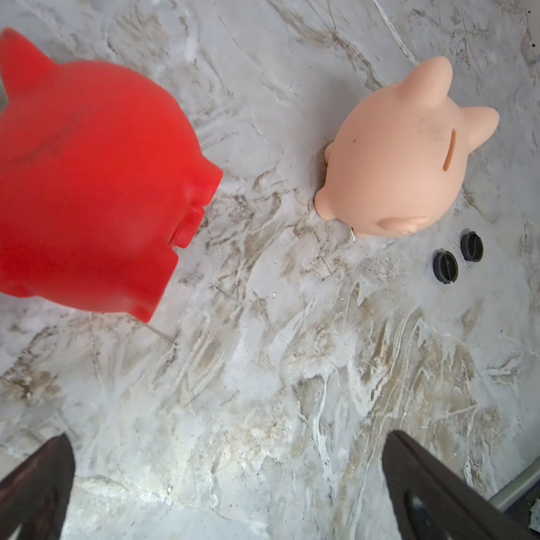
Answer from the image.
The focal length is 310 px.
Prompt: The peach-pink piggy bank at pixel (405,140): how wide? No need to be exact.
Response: about 10 centimetres

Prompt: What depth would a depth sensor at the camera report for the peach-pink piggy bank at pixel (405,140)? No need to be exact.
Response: about 22 centimetres

